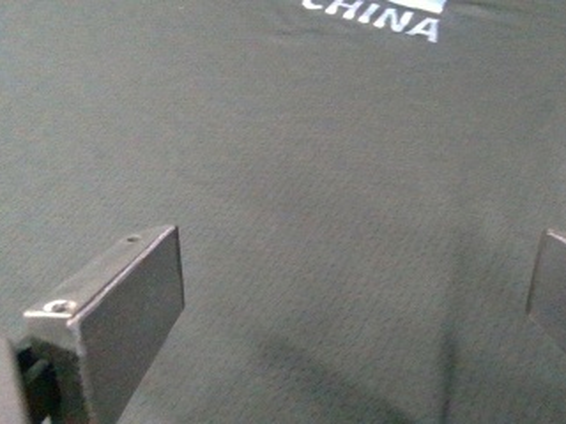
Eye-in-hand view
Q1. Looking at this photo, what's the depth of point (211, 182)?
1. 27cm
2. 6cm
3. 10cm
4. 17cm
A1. 4

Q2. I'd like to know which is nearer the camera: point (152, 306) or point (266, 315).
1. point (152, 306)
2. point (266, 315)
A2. 1

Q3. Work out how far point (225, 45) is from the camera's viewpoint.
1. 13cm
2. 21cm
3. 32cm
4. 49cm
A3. 2

